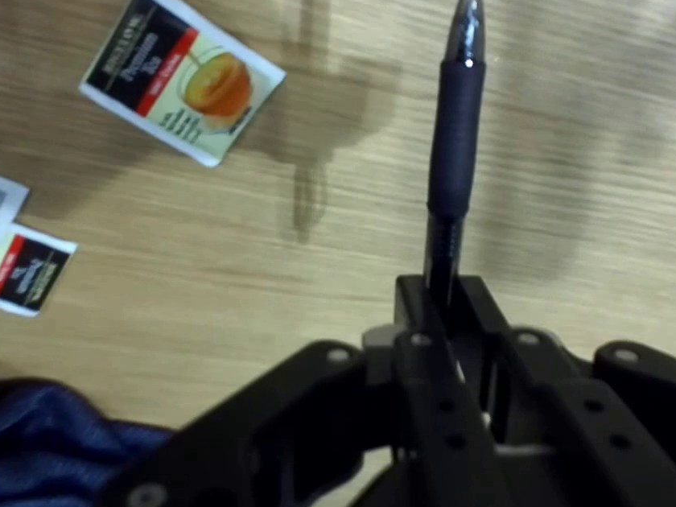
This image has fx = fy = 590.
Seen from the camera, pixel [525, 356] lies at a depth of 12.2 centimetres.
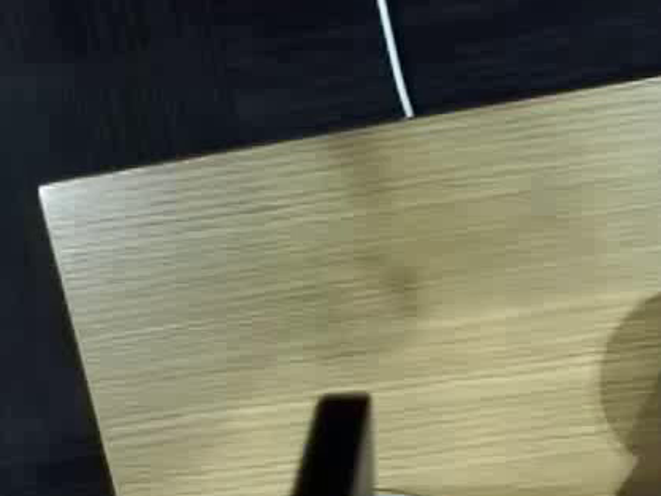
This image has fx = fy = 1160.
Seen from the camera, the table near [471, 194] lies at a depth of 55.1 centimetres.
